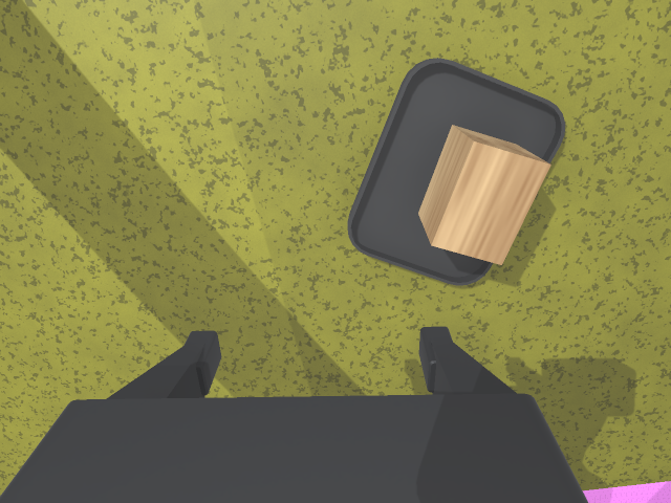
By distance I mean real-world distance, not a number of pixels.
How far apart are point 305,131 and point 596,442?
34.6 cm

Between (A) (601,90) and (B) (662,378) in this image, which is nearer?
(A) (601,90)

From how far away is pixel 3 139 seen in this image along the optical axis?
0.941 ft

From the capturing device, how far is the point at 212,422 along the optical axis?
0.253 ft

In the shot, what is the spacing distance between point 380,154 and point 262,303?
0.449 feet

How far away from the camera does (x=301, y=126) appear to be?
277 millimetres

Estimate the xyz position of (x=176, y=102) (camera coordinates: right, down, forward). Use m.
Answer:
(-0.096, -0.091, 0.274)

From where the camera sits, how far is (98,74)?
0.269 metres

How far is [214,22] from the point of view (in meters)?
0.255

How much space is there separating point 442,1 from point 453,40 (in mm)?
21

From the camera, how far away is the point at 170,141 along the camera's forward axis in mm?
284

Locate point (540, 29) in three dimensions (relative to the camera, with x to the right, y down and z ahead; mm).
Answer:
(114, -124, 252)

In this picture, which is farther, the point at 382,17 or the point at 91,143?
the point at 91,143

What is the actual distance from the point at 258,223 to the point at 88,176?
0.374 ft

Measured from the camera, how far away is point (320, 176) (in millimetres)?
290

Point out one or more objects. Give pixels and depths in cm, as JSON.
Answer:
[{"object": "tray", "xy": [419, 151], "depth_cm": 27.8}, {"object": "block", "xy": [480, 194], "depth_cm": 23.4}]

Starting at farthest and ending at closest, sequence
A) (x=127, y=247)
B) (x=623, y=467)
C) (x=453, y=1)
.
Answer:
(x=623, y=467) > (x=127, y=247) > (x=453, y=1)

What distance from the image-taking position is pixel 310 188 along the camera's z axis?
0.293 meters
